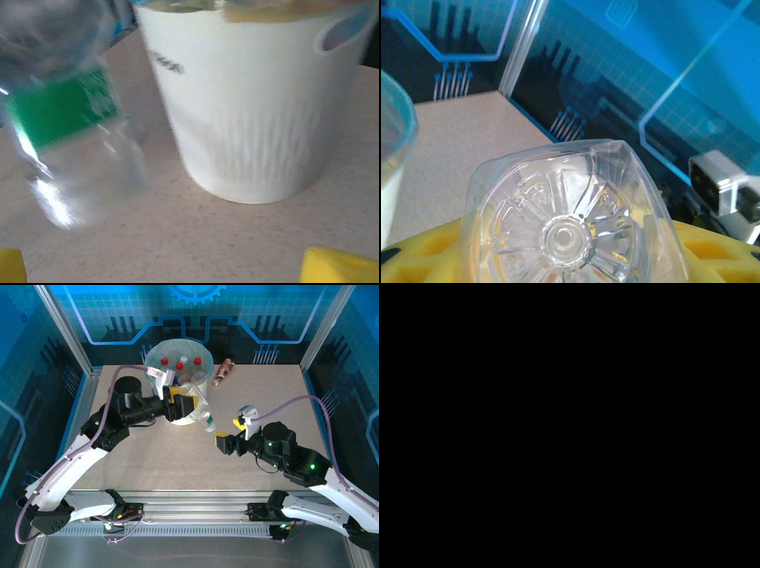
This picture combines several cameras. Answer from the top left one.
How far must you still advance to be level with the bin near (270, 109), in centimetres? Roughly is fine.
Around 24 cm.
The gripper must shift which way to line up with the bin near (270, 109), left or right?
Right.
